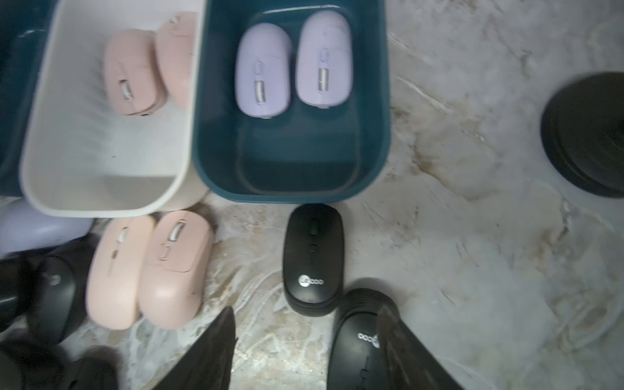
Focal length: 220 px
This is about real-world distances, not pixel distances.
Euclidean distance point (506, 189) to point (198, 122) ... 29.6 cm.
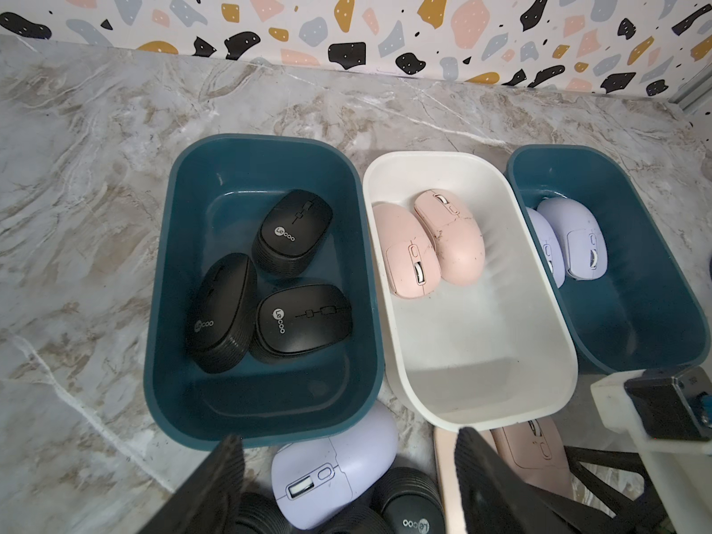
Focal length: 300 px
Euclidean distance point (55, 290) to point (181, 384) ... 14.6 cm.
